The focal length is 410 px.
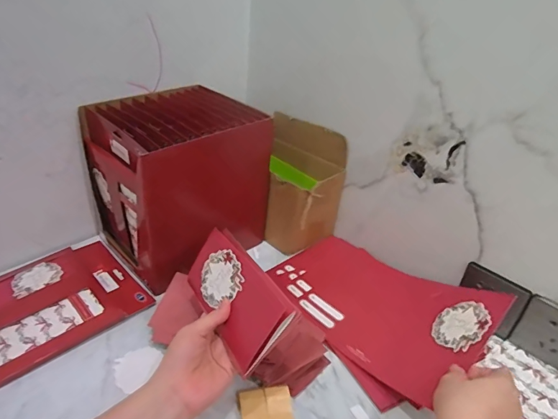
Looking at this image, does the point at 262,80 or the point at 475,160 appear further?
the point at 262,80

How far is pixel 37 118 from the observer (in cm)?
58.0

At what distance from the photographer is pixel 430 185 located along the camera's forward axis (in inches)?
24.98

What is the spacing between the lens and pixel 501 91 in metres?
0.54

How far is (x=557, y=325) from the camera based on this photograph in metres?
0.56

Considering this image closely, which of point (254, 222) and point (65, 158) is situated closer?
point (65, 158)

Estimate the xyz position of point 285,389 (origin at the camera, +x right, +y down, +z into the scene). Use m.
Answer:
(0.007, 0.217, 0.502)

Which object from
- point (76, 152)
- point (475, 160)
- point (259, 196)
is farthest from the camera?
point (259, 196)

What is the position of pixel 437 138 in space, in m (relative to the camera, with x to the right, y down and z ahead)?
(0.222, -0.100, 0.602)

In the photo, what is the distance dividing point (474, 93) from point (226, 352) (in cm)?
44.8

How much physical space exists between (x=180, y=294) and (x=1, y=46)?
396mm

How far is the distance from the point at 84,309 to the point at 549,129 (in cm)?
64.1

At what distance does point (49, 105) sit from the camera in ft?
1.91

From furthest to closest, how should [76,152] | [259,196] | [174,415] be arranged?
[259,196], [76,152], [174,415]

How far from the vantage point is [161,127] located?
0.60 metres

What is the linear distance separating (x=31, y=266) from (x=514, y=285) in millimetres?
709

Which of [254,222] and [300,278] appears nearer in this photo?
[300,278]

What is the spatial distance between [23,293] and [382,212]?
0.57 meters

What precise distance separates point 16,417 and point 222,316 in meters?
0.26

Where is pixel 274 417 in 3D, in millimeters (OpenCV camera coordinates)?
(-6, 240, 478)

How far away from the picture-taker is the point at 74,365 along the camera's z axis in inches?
20.08

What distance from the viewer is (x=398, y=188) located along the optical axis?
0.67 meters

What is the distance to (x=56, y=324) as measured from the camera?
0.54 m
